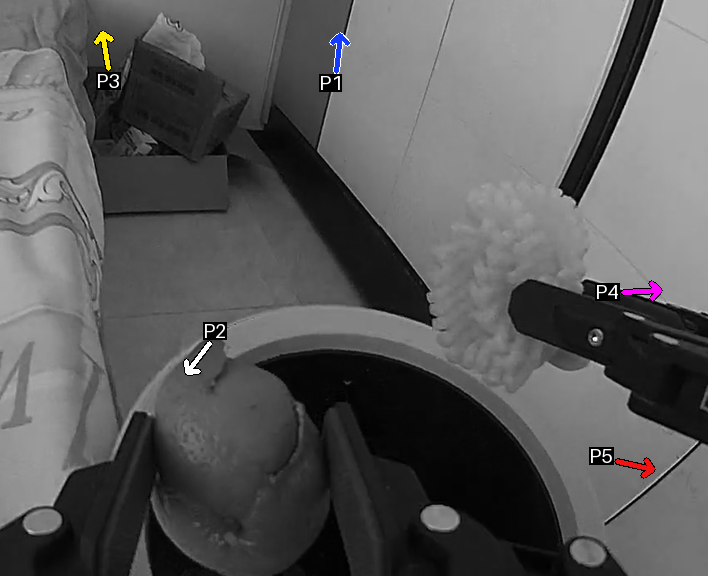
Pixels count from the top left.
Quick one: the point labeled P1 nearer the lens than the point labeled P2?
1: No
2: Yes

1: No

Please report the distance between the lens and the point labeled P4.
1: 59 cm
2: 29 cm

1: 59 cm

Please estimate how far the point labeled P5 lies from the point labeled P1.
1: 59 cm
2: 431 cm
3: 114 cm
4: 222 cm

3: 114 cm

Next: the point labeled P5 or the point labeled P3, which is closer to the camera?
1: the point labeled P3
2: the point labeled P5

2: the point labeled P5

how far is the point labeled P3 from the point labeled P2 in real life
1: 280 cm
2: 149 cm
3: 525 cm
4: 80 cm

2: 149 cm

